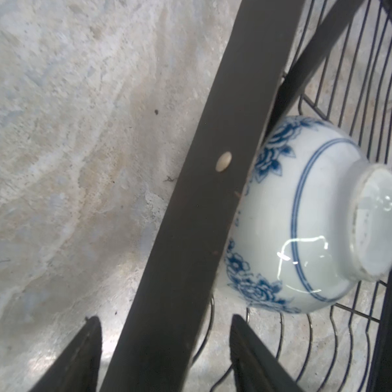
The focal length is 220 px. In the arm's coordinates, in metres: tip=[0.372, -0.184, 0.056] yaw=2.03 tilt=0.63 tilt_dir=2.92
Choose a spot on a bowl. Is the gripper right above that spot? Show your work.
Bowl: pixel (308, 217)
Where the gripper would land: (133, 291)
Gap right in the picture ≈ 0.052 m
Gap up in the picture ≈ 0.044 m
Picture right, in the arm's axes = (cos(yaw), sin(yaw)) = (cos(2.03), sin(2.03)) = (-0.443, 0.896)
Picture up, in the arm's axes = (-sin(yaw), cos(yaw)) = (-0.896, -0.443)
Move = gap right × picture right + gap up × picture up = 0.052 × (-0.443, 0.896) + 0.044 × (-0.896, -0.443) = (-0.062, 0.027) m
Goal = tip + move = (0.372, -0.184) + (-0.062, 0.027) = (0.310, -0.157) m
Length of the move = √((-0.062)² + 0.027²) = 0.068 m
Lined up (within 0.02 m)? 0.068 ≥ 0.02, so no
